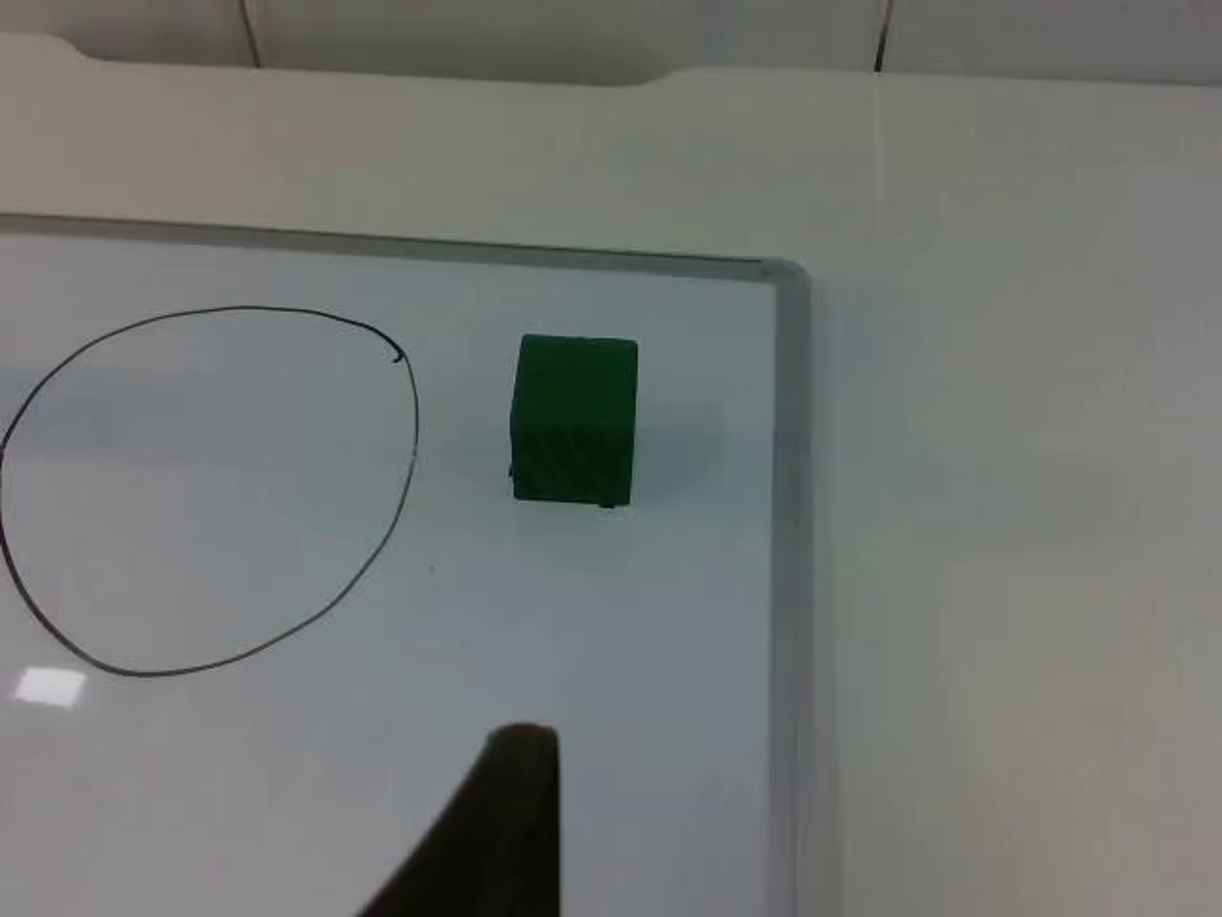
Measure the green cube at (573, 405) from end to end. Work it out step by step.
Actual span ~ 6.7 cm
Edges: (568, 501), (577, 339)
Span in pixels = sqrt((577 - 568)**2 + (501 - 339)**2) = 162 px
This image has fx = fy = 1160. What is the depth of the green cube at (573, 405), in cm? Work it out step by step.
Depth = focal length * actual span / span in pixels = 1160 * 6.7 / 162 = 48.0 cm
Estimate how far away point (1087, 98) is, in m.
0.70
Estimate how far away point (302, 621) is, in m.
0.45
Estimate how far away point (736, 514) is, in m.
0.48
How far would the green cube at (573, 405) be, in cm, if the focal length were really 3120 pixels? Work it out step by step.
Depth = focal length * actual span / span in pixels = 3120 * 6.7 / 162 = 129.0 cm
